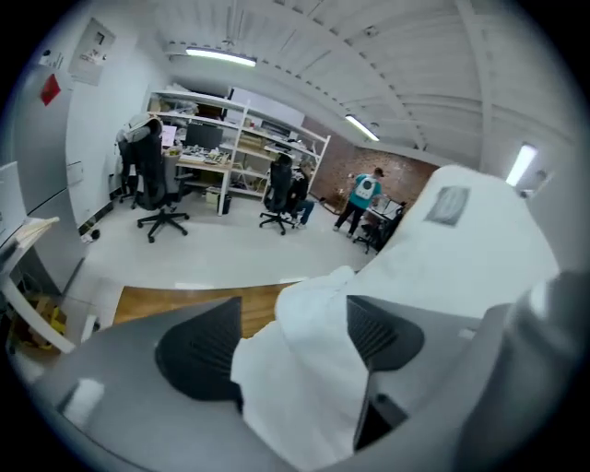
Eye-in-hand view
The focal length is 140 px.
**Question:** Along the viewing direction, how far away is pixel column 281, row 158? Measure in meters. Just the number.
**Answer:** 1.57

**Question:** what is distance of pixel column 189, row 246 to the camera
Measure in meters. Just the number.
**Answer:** 1.15

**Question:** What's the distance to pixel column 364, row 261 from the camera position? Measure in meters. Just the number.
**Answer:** 2.25

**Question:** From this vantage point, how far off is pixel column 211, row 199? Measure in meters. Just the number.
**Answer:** 1.87

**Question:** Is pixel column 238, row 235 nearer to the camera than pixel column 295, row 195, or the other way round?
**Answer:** pixel column 238, row 235

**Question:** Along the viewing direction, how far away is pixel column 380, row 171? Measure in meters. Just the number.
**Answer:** 2.28

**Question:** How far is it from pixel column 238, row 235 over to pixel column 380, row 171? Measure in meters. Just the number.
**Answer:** 2.70

